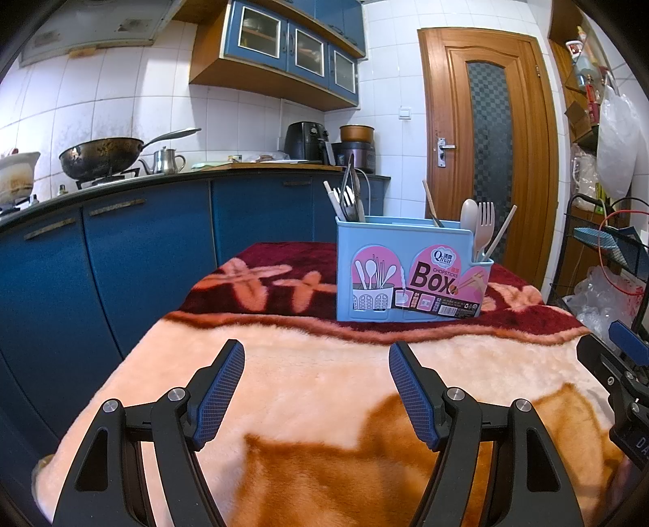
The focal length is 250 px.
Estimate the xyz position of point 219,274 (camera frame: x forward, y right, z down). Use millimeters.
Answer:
(382, -160, -5)

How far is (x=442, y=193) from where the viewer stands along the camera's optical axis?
128.4cm

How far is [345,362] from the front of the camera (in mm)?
203

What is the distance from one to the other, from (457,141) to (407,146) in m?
0.354

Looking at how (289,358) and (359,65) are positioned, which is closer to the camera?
(289,358)

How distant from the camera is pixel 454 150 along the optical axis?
115.3cm

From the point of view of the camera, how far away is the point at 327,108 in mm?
1544

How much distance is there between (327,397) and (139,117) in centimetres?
124.0

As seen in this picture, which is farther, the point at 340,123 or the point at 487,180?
the point at 340,123

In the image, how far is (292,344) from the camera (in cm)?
22.6

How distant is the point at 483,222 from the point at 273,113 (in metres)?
1.496

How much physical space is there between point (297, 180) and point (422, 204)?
934mm

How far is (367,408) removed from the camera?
15.7 centimetres

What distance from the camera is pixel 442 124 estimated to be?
1.129 m

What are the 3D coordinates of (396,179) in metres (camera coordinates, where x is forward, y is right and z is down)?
(1.511, 0.512, -0.648)

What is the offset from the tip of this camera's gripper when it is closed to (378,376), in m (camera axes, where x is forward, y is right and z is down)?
(0.056, 0.047, 0.045)

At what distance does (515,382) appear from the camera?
15.5 centimetres

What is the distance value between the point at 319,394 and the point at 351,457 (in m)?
0.058

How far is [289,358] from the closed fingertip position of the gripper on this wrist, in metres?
0.088

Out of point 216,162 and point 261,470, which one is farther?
point 216,162

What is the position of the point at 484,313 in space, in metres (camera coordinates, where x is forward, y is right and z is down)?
(0.279, 0.219, 0.048)

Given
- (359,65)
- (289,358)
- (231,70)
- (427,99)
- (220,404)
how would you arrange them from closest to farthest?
1. (220,404)
2. (289,358)
3. (231,70)
4. (427,99)
5. (359,65)

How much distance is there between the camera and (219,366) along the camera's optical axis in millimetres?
89

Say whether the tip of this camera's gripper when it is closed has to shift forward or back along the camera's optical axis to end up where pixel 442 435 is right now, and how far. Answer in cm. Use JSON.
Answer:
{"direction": "back", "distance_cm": 7.3}

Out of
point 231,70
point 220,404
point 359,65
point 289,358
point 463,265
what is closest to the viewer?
point 220,404

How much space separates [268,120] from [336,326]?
4.761 feet

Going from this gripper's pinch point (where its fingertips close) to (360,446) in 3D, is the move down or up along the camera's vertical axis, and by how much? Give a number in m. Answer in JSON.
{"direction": "down", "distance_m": 0.070}
